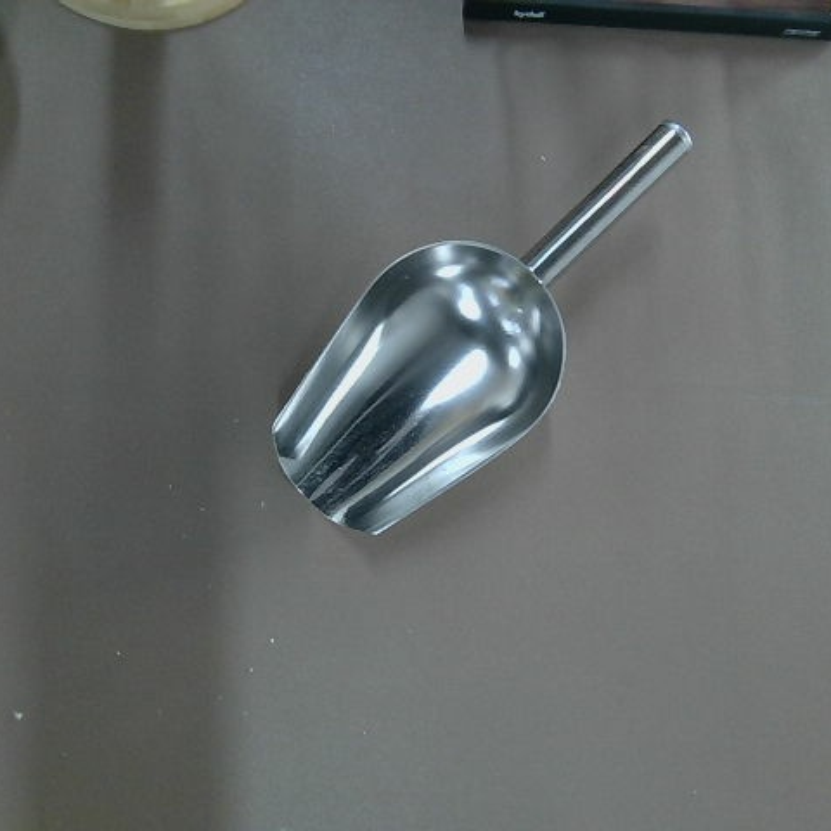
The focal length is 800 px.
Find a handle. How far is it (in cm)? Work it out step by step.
Pixel: (606, 199)
Edges: (534, 272), (684, 127)
Span in pixels = sqrt((684 - 534)^2 + (272 - 127)^2) = 209 px
True span ≈ 9.3 cm
Distance = focal length * true span / span in pixels = 800 * 9.3 / 209 = 35.6 cm
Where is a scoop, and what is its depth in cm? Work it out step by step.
Pixel: (426, 381)
Edges: (417, 250), (563, 369)
Span in pixels = sqrt((563 - 417)^2 + (369 - 250)^2) = 188 px
True span ≈ 8.7 cm
Distance = focal length * true span / span in pixels = 800 * 8.7 / 188 = 37.0 cm
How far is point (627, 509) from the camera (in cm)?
39.9
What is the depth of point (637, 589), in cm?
39.6
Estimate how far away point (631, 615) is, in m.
0.395
